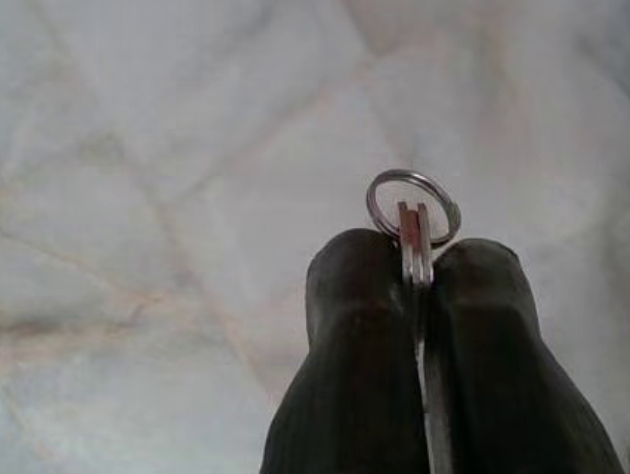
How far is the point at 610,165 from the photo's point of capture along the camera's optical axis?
65.8cm

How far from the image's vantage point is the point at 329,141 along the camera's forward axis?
673mm

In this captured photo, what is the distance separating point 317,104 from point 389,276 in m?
0.62

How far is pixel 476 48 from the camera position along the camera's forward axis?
677 millimetres

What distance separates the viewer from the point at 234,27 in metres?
0.69

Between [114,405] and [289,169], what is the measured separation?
315 millimetres

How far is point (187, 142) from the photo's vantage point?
68.2 cm

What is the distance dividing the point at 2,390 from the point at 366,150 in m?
0.47

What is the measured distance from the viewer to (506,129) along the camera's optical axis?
2.186 ft

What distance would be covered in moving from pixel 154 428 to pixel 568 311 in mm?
469

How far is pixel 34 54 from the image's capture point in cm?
70.1

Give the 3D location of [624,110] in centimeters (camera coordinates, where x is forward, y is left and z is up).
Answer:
(66.4, -35.7, 14.6)

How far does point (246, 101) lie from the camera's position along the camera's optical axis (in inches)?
26.86

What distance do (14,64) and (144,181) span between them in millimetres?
198

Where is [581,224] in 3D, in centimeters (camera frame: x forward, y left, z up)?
(65.3, -30.1, 1.4)

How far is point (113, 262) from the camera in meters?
0.67

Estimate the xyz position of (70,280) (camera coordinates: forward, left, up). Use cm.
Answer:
(67.4, 26.4, -4.8)

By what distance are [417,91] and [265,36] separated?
0.600 ft
